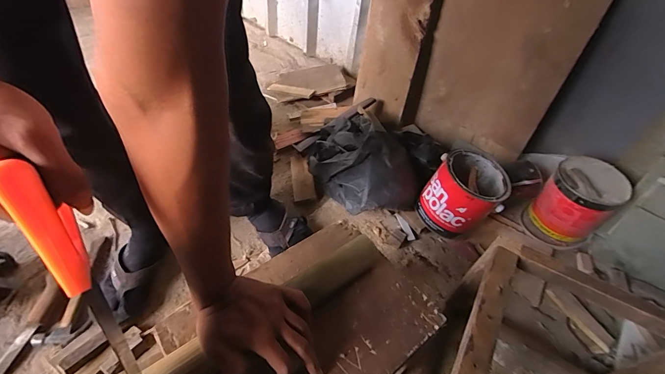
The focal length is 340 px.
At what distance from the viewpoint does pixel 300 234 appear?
758 millimetres

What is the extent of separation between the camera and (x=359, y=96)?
110.9 cm

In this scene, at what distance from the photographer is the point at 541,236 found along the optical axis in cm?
86.5

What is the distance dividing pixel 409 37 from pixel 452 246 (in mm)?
592

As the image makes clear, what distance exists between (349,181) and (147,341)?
51.7 centimetres

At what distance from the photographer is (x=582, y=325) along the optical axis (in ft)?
2.316

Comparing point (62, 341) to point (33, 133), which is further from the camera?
point (62, 341)

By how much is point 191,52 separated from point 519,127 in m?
0.944

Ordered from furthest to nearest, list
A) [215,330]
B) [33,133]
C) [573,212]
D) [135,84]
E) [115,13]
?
1. [573,212]
2. [215,330]
3. [33,133]
4. [135,84]
5. [115,13]

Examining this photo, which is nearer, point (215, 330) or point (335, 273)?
point (215, 330)

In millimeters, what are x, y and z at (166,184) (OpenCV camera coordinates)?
(-120, -2, 244)

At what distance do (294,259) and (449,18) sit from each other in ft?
2.601

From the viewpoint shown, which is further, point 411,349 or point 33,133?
point 411,349

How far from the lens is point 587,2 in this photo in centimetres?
72.5

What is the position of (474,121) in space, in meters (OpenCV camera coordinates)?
(0.420, -0.192, 0.997)

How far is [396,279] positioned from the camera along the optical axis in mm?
510

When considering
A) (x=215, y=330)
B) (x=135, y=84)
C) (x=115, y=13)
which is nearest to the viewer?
(x=115, y=13)

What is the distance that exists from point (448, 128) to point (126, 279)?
36.92 inches

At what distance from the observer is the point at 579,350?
677mm

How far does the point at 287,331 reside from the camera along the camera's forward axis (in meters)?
0.385

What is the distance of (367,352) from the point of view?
1.414 feet

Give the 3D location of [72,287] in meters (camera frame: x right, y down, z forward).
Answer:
(-0.182, 0.070, 0.236)

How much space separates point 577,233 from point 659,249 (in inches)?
5.96
